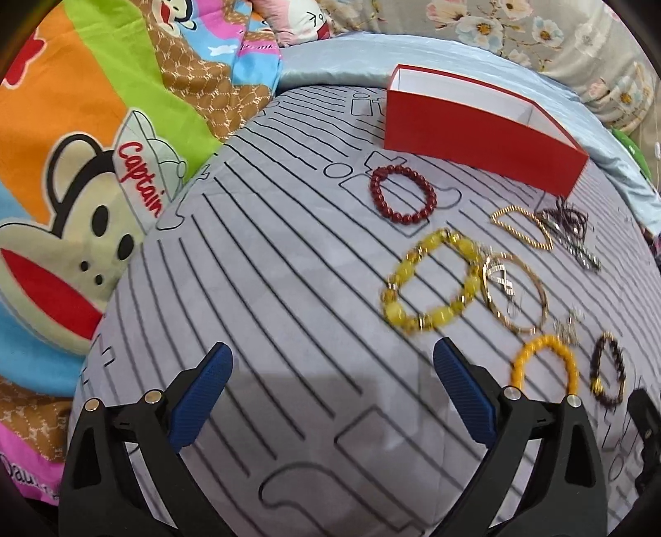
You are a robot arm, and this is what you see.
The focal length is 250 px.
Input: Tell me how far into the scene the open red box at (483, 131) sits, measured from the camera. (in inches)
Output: 7.0 inches.
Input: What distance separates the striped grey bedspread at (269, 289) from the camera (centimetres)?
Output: 15.3 centimetres.
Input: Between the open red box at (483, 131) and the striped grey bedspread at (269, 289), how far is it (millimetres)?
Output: 229 millimetres.
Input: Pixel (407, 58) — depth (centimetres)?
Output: 43.0 centimetres.
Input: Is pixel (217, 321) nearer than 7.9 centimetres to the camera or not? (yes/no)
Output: No.
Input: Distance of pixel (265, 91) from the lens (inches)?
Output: 14.0 inches.
